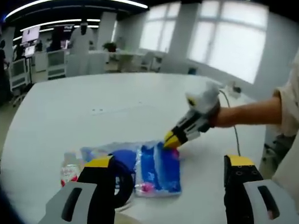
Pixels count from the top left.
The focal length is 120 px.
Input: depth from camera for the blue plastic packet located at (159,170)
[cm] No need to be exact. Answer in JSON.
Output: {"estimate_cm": 25}
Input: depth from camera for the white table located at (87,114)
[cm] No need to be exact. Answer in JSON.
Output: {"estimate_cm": 45}
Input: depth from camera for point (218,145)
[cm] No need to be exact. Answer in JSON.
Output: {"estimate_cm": 39}
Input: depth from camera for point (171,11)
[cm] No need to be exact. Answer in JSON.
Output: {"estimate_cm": 260}
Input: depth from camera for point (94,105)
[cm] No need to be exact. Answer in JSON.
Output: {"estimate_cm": 51}
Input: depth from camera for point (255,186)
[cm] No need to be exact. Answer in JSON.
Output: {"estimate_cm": 4}
